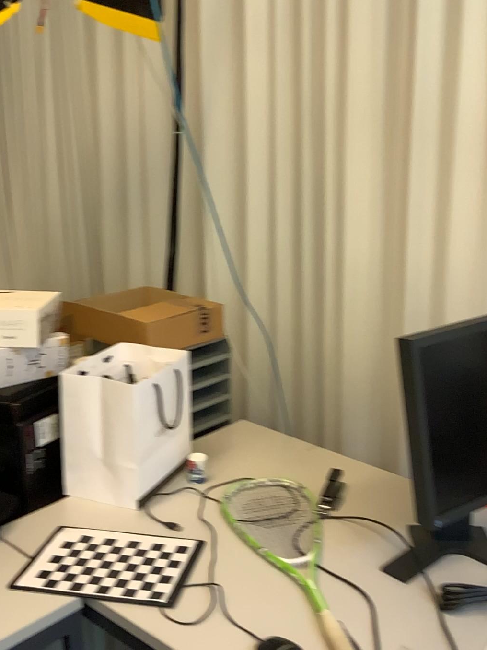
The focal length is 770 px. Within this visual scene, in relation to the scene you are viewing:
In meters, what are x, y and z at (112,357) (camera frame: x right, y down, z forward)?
(-0.32, 0.08, 1.92)

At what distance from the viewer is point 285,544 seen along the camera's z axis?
1616mm

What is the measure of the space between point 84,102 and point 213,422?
1.33 m

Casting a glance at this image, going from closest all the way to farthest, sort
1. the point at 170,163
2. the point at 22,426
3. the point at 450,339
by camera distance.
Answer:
the point at 450,339, the point at 22,426, the point at 170,163

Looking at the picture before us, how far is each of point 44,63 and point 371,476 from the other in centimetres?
200

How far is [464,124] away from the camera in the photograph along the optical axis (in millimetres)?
1855

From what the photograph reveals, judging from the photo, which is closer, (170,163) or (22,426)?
(22,426)

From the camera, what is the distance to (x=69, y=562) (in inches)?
61.0

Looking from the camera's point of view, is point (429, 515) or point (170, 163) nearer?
point (429, 515)

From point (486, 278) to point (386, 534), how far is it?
2.32 ft

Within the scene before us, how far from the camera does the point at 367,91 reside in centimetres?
201

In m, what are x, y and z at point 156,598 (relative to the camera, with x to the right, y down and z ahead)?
(-0.16, 0.50, 1.44)

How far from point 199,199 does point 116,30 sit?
69cm

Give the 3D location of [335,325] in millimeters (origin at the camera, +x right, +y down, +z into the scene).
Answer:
(271, 1, 2244)

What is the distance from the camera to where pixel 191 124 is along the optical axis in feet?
7.94

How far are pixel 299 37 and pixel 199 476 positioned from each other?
1.23m

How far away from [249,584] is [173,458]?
0.47 meters

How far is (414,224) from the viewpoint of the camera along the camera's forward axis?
6.59 feet

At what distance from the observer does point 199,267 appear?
256cm

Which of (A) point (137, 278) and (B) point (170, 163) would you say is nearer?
(B) point (170, 163)

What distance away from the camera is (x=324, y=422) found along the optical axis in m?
2.38

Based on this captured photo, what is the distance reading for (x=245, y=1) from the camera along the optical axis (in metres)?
2.22

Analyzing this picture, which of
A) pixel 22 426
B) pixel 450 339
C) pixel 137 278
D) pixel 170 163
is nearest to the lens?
pixel 450 339
